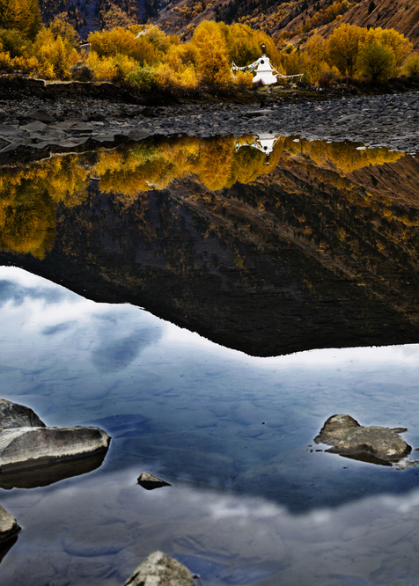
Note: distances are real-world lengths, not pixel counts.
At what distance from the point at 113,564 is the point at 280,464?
140cm

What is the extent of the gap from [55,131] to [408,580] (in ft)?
142

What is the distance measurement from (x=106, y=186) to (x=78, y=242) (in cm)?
738

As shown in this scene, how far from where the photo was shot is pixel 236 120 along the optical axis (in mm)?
49649

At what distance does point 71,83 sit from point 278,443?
60955 millimetres

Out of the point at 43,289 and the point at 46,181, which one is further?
the point at 46,181

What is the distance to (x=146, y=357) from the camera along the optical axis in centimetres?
616

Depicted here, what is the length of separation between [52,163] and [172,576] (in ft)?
84.7

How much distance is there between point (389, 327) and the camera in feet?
20.5

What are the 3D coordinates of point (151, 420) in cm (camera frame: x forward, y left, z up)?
(481, 47, -105)

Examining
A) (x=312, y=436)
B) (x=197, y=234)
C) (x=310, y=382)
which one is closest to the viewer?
(x=312, y=436)

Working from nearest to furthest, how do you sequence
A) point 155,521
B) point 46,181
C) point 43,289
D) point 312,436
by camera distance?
point 155,521
point 312,436
point 43,289
point 46,181

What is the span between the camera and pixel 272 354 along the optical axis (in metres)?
5.93

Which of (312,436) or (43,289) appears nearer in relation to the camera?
(312,436)

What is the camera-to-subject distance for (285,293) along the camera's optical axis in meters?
7.69

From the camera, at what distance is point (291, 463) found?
161 inches

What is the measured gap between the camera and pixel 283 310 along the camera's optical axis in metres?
7.06

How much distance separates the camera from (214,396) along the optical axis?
5.13 m

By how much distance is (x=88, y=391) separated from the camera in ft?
17.9

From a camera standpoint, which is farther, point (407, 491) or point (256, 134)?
point (256, 134)

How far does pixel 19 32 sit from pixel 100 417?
67740mm

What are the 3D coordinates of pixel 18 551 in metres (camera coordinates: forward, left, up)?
(3.32, 1.09, -1.47)

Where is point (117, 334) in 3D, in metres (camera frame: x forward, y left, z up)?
(6.91, 1.08, -0.49)
